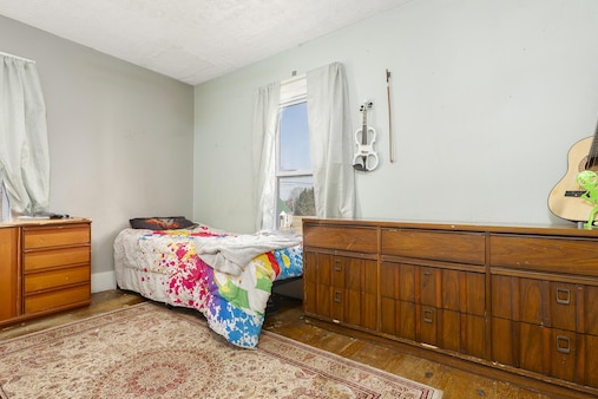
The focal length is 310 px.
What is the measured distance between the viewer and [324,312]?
7.77 ft

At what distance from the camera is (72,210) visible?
2.94 meters

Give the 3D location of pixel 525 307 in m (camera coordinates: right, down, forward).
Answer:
(1.16, 0.56, 1.72)

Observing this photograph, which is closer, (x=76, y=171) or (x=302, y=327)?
(x=302, y=327)

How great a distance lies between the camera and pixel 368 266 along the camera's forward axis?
7.14 ft

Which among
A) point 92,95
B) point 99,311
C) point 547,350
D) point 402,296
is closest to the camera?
point 547,350

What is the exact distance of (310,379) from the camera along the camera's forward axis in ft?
5.51

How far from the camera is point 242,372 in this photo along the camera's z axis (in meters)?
1.71

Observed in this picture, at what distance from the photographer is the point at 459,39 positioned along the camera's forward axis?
2397mm

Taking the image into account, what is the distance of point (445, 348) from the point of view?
1.91 meters

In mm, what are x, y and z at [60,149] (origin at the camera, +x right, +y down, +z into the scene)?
(-2405, -505, 2849)

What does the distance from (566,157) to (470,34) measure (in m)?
1.08

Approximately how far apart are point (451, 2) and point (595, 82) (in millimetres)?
1094

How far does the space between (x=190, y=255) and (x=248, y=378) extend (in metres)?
1.18

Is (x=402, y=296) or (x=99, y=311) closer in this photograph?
(x=402, y=296)

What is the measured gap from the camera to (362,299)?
2.20 m

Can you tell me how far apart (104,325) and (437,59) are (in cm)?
332

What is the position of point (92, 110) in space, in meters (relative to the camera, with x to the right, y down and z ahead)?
(-2.24, -0.96, 3.09)

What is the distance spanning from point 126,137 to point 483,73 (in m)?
3.49

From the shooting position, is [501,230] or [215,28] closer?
[501,230]

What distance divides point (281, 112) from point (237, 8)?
1.19 m

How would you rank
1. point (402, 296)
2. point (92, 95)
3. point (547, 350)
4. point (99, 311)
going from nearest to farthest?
point (547, 350) < point (402, 296) < point (99, 311) < point (92, 95)

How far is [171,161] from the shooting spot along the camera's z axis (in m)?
3.87
